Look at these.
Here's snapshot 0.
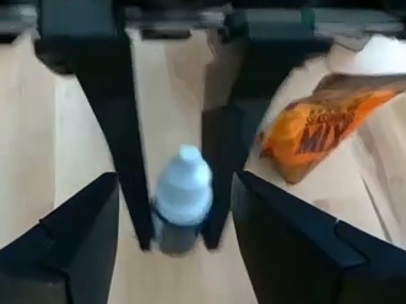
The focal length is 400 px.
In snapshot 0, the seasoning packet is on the right.
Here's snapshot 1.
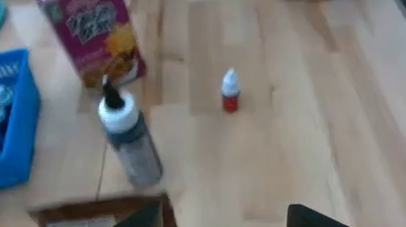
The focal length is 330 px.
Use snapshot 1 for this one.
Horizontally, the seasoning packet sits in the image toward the left.
